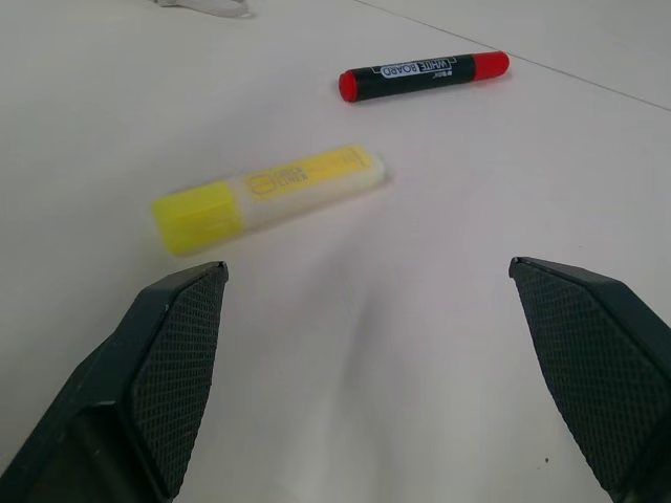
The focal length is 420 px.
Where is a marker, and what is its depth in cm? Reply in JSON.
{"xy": [424, 74], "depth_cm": 25.8}
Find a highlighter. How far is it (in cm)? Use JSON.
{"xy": [266, 195], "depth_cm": 18.2}
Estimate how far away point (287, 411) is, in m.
0.13
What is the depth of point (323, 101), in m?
0.25
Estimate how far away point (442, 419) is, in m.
0.14
